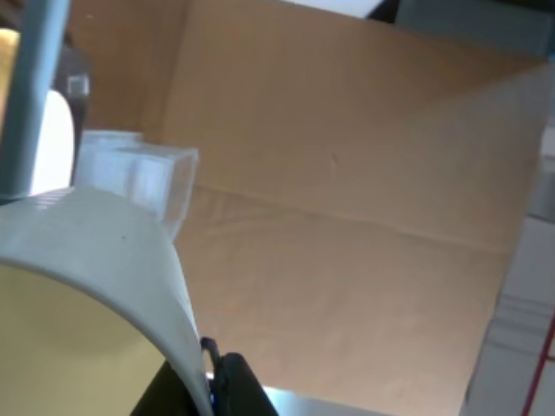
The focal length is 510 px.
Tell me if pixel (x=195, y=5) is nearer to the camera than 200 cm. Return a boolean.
true
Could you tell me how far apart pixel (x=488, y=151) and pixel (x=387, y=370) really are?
They're about 50.0 cm apart.
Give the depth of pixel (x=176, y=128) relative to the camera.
About 103.4 cm.
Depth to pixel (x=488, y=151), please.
108.8 cm, roughly.
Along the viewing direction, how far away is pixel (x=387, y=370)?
About 113.8 cm from the camera.
